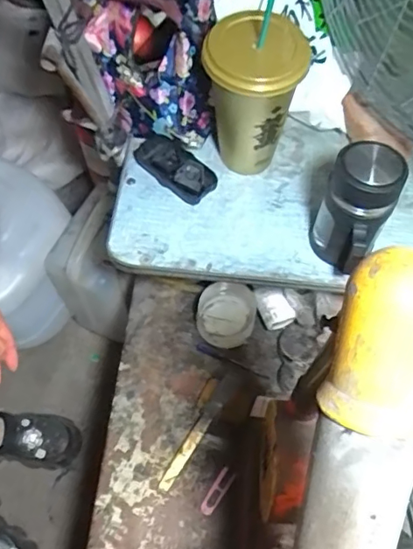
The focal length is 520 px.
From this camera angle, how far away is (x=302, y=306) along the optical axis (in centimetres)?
76.3

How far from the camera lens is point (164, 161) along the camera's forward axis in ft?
2.33

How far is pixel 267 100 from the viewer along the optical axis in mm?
584

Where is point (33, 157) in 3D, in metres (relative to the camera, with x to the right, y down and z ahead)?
(-0.405, -0.270, 1.279)

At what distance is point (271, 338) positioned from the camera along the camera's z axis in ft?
2.67

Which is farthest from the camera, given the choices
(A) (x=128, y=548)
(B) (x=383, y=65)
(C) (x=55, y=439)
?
(C) (x=55, y=439)

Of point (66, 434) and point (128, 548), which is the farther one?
point (66, 434)

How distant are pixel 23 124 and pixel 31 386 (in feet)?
2.04

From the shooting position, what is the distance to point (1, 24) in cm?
117.5

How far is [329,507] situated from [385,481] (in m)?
0.04

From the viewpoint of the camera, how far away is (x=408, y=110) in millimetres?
708

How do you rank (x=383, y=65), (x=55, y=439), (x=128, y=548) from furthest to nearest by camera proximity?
(x=55, y=439)
(x=383, y=65)
(x=128, y=548)

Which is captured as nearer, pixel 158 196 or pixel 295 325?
pixel 158 196

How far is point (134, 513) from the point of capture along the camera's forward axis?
0.69m

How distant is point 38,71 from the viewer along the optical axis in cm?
119.6

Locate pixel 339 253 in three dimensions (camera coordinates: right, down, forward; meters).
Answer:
(0.155, -0.023, 0.608)

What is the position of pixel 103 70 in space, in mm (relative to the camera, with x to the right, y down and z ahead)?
(-126, -250, 683)

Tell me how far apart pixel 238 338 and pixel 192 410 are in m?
0.13

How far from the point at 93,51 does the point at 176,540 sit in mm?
631

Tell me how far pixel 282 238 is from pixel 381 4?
11.46 inches

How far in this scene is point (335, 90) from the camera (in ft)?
2.37

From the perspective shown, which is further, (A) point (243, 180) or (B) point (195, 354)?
(B) point (195, 354)

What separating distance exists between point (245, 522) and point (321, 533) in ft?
1.36
